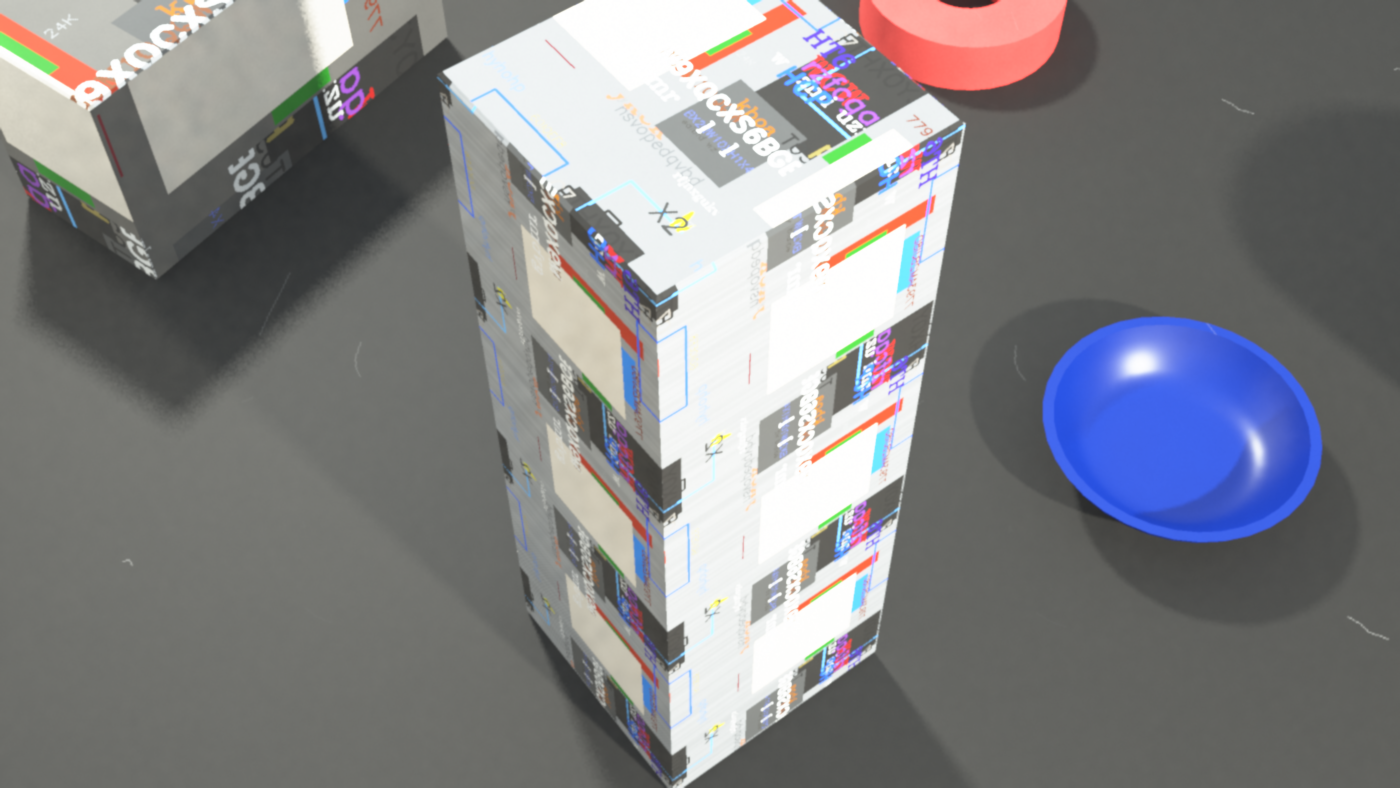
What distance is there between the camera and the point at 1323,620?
462 mm

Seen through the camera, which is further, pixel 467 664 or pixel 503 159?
pixel 467 664

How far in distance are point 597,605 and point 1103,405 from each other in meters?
0.18

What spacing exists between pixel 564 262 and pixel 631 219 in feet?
0.07

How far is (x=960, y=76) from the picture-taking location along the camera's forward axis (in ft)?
1.89

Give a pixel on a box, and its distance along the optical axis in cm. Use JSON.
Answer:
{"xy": [702, 342], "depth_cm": 29.2}

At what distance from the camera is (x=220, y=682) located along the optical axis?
45.1 cm

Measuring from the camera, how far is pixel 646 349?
11.38 inches

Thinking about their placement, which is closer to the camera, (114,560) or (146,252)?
(114,560)

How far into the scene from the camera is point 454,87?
11.95 inches

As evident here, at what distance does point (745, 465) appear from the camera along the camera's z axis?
33.4 cm

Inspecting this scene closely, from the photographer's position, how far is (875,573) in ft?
1.37

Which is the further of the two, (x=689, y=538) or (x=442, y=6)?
(x=442, y=6)

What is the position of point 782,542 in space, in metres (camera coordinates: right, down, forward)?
(0.018, 0.032, 0.370)

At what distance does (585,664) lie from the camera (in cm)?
43.9

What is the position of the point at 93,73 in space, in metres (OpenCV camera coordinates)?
(-0.170, -0.090, 0.481)

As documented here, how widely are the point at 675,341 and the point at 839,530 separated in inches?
4.40

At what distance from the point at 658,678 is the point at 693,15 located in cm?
15.3
